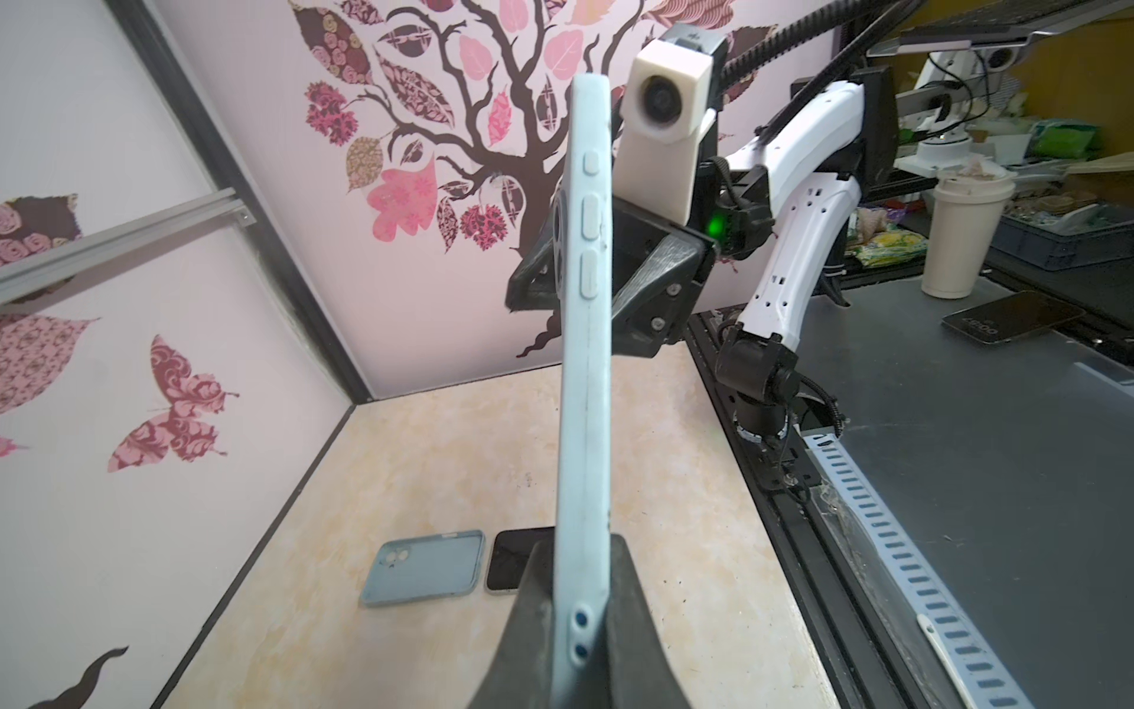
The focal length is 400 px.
Check this for me: is the light blue case near (427, 567) wider than 0.1 meters?
[A] Yes
[B] No
Answer: [B]
the move from the light blue case near (427, 567) to the bare dark phone near (514, 545) in camera left/right, up/down, forward/back?
[A] 0.113 meters to the right, 0.031 meters up and 0.008 meters back
[B] 0.113 meters to the right, 0.031 meters down and 0.008 meters back
[C] 0.113 meters to the left, 0.031 meters down and 0.008 meters back
[D] 0.113 meters to the left, 0.031 meters up and 0.008 meters back
Answer: [A]
